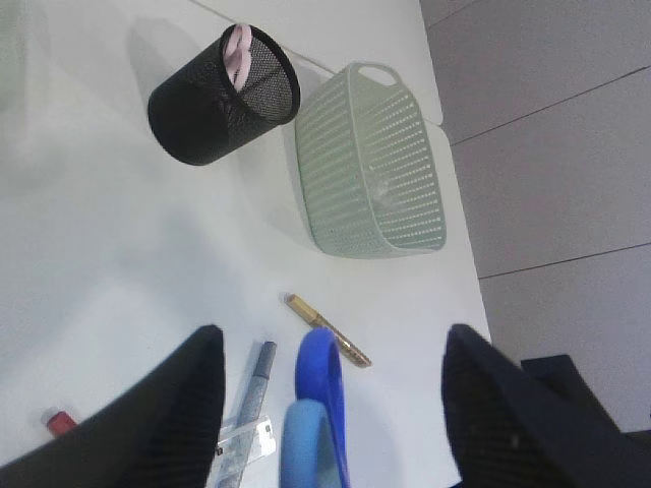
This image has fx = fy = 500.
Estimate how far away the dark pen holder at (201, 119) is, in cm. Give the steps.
Real size ≈ 12.7 cm
Edge pixels: (167, 151), (283, 54)
Apparent size = √((283 - 167)² + (151 - 54)²) = 151 px
Distance = focal length · real size / apparent size = 500 · 12.7 / 151 = 42.1 cm
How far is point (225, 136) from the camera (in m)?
0.40
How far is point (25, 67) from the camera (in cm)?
35.9
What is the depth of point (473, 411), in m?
0.10
